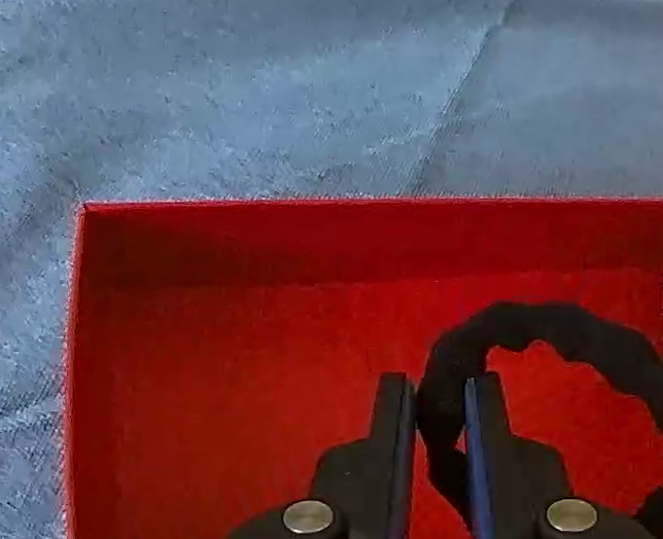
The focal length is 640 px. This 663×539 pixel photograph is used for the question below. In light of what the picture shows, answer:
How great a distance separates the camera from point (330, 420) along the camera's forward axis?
0.151m

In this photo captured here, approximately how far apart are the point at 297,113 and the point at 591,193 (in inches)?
4.20

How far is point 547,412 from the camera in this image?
15.8 centimetres

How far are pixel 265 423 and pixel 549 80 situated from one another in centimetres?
18.0

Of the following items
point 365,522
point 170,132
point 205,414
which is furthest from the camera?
point 170,132

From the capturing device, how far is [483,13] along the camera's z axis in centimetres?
25.3

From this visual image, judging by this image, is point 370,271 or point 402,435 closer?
point 402,435

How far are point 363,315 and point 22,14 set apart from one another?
0.162 meters

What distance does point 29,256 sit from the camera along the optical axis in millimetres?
163

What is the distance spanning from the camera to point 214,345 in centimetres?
15.7

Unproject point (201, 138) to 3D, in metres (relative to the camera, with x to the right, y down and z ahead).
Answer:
(-0.042, -0.041, 0.196)

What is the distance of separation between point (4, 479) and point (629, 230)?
18.1 cm

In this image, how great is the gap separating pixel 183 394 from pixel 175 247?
0.035 meters

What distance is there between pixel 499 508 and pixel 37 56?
0.647ft

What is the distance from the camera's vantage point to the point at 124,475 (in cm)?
13.6

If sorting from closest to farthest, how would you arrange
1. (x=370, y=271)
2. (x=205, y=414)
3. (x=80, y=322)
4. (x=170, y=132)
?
(x=80, y=322) → (x=205, y=414) → (x=370, y=271) → (x=170, y=132)

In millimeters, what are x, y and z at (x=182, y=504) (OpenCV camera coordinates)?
(-35, 53, 135)

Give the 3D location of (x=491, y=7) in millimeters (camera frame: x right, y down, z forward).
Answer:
(68, -116, 256)

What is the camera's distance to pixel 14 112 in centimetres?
18.2

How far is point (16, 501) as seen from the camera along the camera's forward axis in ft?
0.427

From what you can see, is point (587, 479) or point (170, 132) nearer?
point (587, 479)

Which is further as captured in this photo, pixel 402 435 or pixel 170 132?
pixel 170 132

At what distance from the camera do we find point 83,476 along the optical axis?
11.3 centimetres
